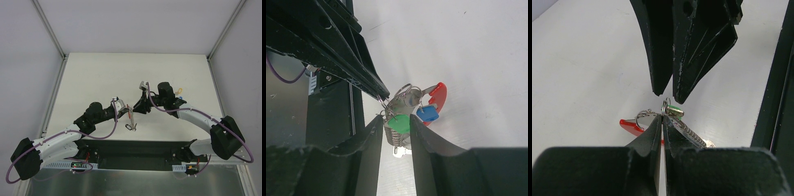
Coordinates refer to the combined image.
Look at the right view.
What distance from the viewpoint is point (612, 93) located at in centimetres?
35.3

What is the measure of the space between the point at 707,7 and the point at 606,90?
295 mm

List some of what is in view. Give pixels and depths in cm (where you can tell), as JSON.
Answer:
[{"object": "green key", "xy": [675, 110], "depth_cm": 17.1}, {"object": "keyring", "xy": [691, 133]}, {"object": "white table", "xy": [581, 61], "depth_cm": 40.6}]

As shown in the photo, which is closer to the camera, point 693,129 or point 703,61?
point 703,61

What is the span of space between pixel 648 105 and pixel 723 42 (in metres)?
0.216

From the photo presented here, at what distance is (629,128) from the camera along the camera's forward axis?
197mm

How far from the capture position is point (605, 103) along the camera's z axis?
343 millimetres

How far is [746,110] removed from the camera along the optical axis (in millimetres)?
307

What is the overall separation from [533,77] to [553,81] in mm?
61

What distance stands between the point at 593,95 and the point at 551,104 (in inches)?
3.79

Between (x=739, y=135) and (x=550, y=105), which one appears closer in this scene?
(x=739, y=135)

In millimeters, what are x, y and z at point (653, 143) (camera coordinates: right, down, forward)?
(-5, 23, 85)

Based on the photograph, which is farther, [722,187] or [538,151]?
[538,151]

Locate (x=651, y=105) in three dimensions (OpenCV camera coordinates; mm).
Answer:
(-25, 9, 330)

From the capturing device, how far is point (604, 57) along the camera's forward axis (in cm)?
40.6

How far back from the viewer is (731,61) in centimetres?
36.1

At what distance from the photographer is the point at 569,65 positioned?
405mm

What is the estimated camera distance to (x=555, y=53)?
429 millimetres
